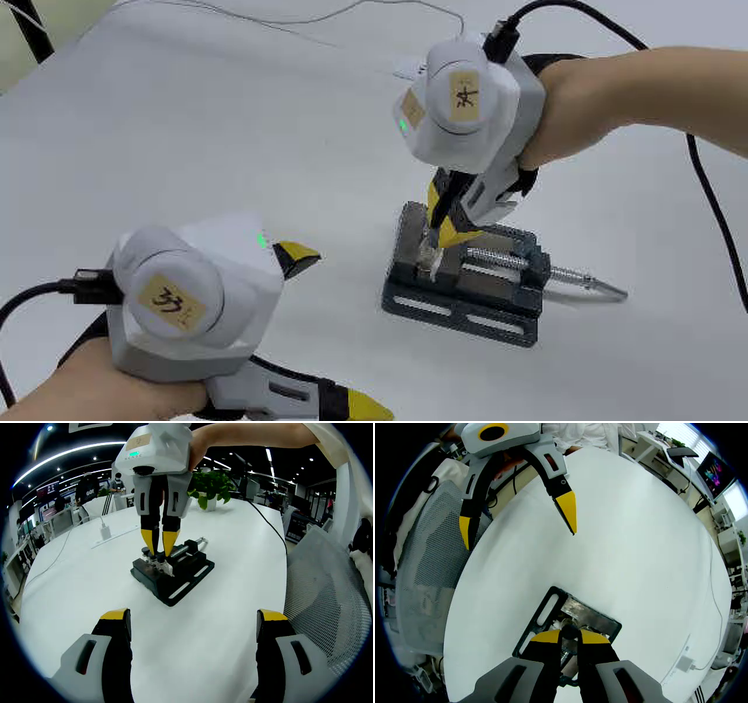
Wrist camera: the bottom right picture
Question: Depth of the dark rubber stopper at (x=571, y=632) from the viewer? Answer in centimetres. Round it. Spell it out.
Answer: Twelve centimetres

Question: Is pixel (x=654, y=628) further away from the camera than pixel (x=584, y=615)?
Answer: Yep

Question: Distance of pixel (x=477, y=637) from the lens? Answer in centimetres. Round it. Spell it out.
Answer: Seventeen centimetres

Question: Checking: how far is pixel (x=602, y=628) from my camera right now? Answer in centimetres. Round it. Spell it out.
Answer: Fourteen centimetres

